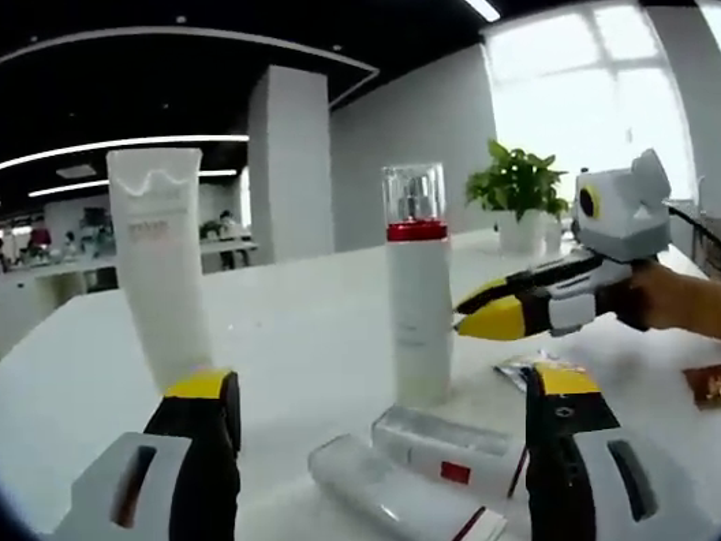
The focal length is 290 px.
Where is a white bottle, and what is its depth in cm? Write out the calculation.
Position in the image: (418, 243)
Endpoints: (388, 287), (448, 284)
Size in the image = sqrt((448 - 388)^2 + (287 - 284)^2) = 60 px
Real size: about 3.8 cm
Depth = focal length * real size / size in the image = 290 * 3.8 / 60 = 18.4 cm
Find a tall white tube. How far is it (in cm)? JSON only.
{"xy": [153, 182], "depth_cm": 12.2}
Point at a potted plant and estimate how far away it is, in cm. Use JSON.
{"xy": [515, 189], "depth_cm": 87.7}
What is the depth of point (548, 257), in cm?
69.4
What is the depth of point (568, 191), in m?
1.964
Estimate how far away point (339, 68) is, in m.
3.000
